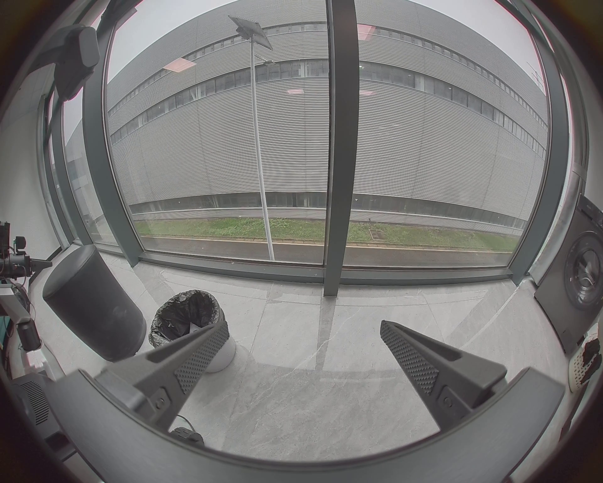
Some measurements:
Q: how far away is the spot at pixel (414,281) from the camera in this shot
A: That's 76.0 cm.
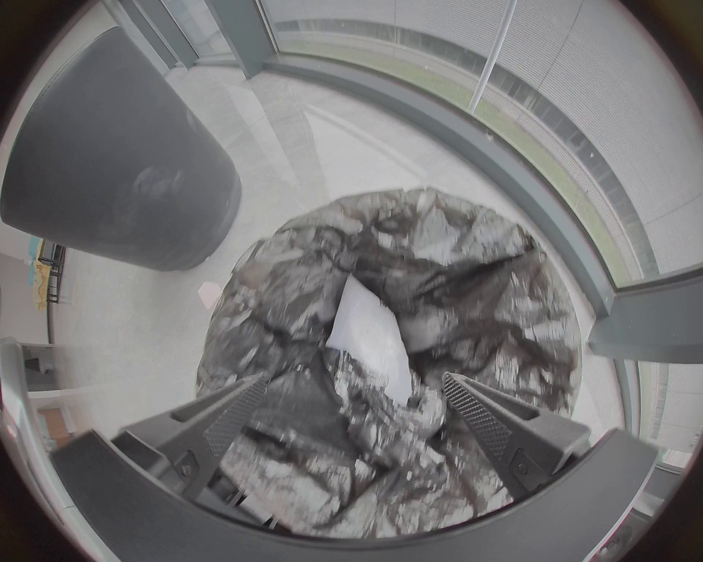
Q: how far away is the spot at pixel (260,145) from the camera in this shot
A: That's 40.4 cm.
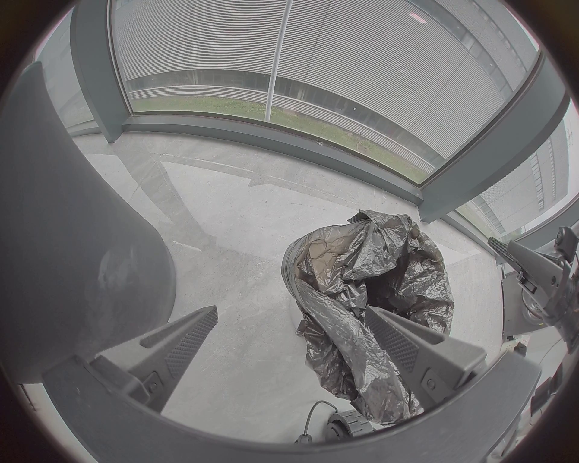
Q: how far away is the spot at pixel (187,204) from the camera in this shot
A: That's 37.8 cm.
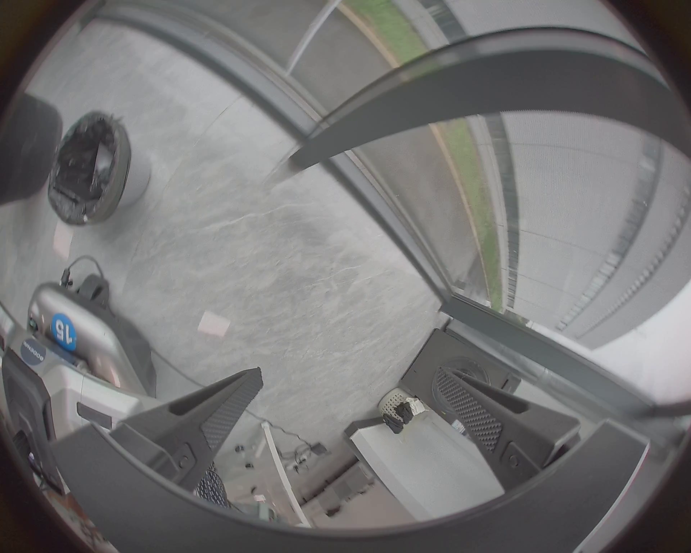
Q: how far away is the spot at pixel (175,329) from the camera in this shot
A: That's 51.2 cm.
